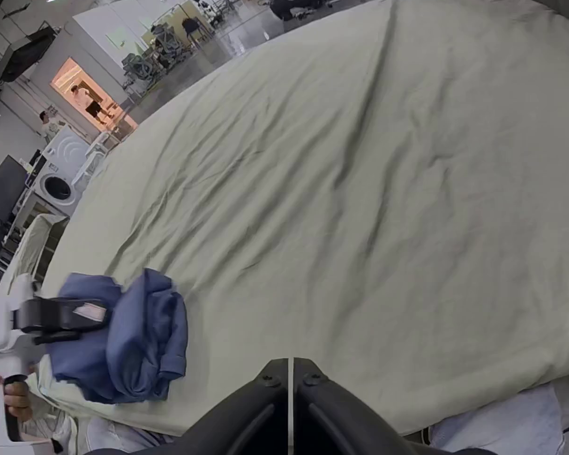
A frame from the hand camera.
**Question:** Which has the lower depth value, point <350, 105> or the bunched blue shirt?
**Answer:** the bunched blue shirt

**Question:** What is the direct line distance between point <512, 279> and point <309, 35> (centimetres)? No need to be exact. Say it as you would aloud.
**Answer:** eighty-six centimetres

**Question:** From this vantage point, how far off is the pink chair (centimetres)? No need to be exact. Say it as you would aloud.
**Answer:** not found

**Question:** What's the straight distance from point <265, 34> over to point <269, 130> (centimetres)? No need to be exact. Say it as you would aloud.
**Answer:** three hundred eighty-eight centimetres

